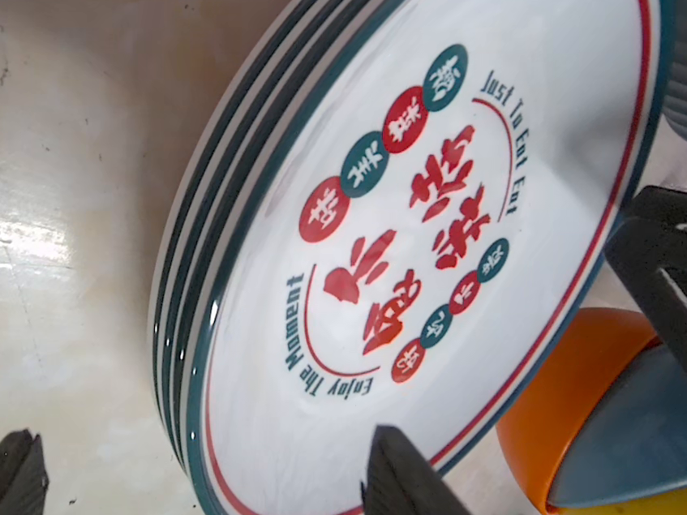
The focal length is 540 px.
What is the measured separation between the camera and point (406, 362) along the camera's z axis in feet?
0.716

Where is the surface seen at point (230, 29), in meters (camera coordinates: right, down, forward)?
(-0.028, -0.054, 0.130)

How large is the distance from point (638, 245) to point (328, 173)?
0.377 feet

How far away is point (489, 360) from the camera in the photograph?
0.253m

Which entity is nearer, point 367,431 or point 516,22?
point 516,22

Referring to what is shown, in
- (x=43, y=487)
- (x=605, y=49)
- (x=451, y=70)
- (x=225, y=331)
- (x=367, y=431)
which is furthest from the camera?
(x=367, y=431)

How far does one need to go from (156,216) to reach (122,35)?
0.049 metres

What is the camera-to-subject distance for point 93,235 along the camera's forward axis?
0.429ft

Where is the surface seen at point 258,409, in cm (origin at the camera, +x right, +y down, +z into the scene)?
(-2.4, 3.7, 15.2)

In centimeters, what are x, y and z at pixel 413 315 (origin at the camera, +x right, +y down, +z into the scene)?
(2.1, 1.7, 20.9)

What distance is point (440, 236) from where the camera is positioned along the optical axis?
0.651ft

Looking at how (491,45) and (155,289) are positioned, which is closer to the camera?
(155,289)

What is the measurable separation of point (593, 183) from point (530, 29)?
0.091 meters

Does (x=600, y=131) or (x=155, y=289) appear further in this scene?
(x=600, y=131)

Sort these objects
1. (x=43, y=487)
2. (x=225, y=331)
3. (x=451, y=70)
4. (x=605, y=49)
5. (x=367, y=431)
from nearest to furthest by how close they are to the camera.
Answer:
1. (x=43, y=487)
2. (x=225, y=331)
3. (x=451, y=70)
4. (x=605, y=49)
5. (x=367, y=431)

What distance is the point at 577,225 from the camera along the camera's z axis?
0.814 ft

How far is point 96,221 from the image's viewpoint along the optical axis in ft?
0.425

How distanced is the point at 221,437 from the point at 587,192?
17.3cm

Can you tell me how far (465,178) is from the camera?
0.193 m

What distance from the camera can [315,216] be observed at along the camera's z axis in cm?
14.4

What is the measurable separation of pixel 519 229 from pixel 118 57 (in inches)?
6.65

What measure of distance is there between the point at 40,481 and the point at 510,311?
0.196 m

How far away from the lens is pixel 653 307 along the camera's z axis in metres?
0.207
